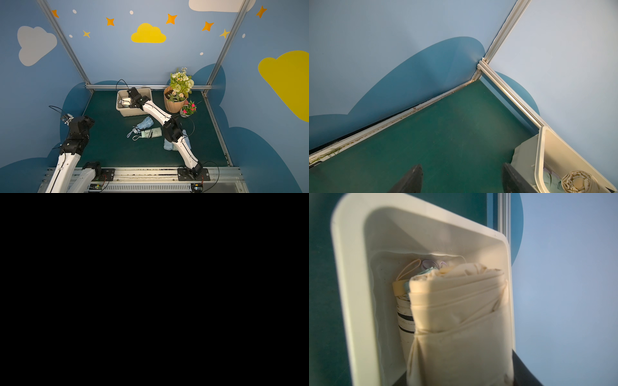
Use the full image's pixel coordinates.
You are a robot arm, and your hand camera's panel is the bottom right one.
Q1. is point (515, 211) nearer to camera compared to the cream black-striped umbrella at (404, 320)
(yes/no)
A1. No

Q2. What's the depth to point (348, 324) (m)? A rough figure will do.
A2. Around 0.06 m.

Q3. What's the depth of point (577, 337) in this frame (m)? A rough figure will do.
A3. Roughly 0.25 m from the viewpoint.

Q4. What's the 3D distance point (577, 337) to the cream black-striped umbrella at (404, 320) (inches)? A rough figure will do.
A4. 14 in

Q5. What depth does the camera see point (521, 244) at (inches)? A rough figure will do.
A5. About 13 in.

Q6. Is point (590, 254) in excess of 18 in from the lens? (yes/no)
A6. No

